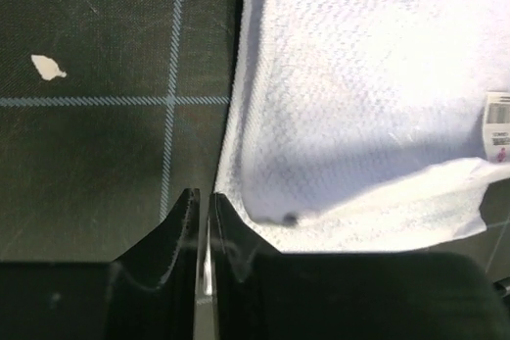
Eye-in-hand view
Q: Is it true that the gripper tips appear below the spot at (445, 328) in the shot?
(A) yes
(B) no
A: (B) no
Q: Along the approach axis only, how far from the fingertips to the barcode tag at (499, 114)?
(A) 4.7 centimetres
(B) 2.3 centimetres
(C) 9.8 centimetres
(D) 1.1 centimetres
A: (C) 9.8 centimetres
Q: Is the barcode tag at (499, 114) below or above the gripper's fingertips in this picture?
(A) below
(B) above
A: (B) above
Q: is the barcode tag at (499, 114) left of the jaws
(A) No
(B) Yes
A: (A) No
